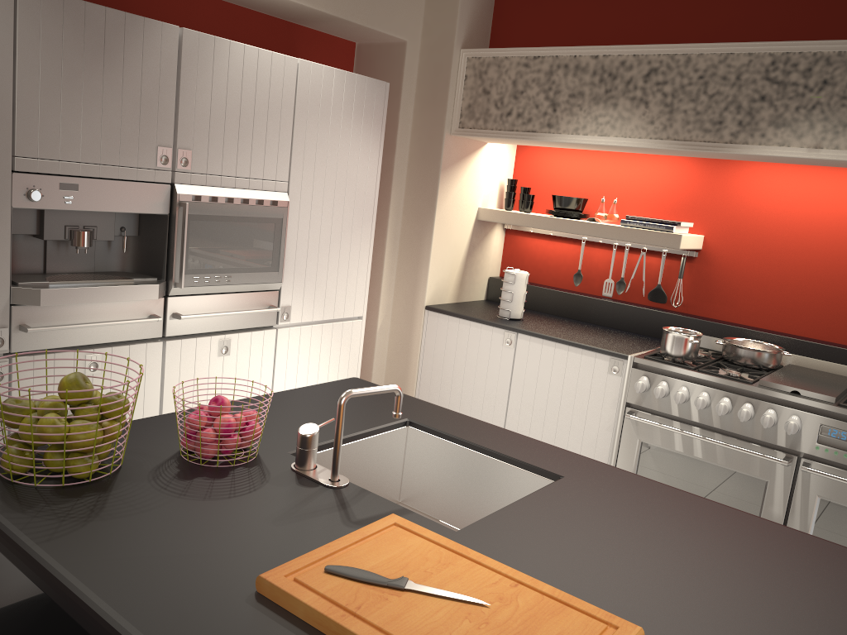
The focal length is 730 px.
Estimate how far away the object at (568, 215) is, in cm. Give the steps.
Endpoints: (546, 213), (589, 217)
Physical size ~ 27.7 cm
Apparent size = sqrt((589 - 546)**2 + (217 - 213)**2) = 43 px
Depth = focal length * physical size / apparent size = 730 * 27.7 / 43 = 470.3 cm
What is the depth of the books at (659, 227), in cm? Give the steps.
Endpoints: (620, 220), (688, 230)
Physical size ~ 40.3 cm
Apparent size = sqrt((688 - 620)**2 + (230 - 220)**2) = 69 px
Depth = focal length * physical size / apparent size = 730 * 40.3 / 69 = 426.4 cm
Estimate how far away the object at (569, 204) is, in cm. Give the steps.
Endpoints: (552, 201), (585, 205)
Physical size ~ 21.2 cm
Apparent size = sqrt((585 - 552)**2 + (205 - 201)**2) = 33 px
Depth = focal length * physical size / apparent size = 730 * 21.2 / 33 = 469.0 cm
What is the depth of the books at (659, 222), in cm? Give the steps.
Endpoints: (625, 217), (693, 225)
Physical size ~ 40.0 cm
Apparent size = sqrt((693 - 625)**2 + (225 - 217)**2) = 68 px
Depth = focal length * physical size / apparent size = 730 * 40.0 / 68 = 429.4 cm
